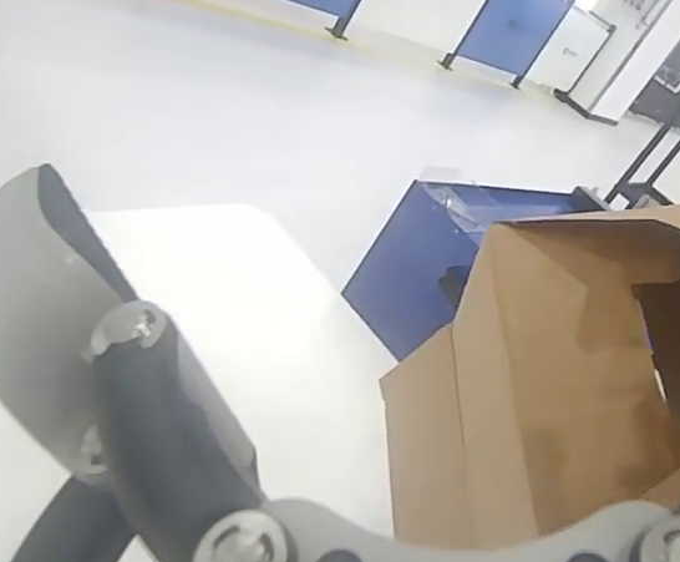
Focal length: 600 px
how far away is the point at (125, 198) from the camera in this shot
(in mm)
1896 millimetres.

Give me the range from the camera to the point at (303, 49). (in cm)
365.7 centimetres.

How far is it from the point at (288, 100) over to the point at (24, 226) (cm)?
302.1 centimetres.

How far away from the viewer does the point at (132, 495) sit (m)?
0.078 metres.

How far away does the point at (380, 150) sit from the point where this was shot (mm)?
3029 millimetres.

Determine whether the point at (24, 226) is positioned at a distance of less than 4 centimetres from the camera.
No.

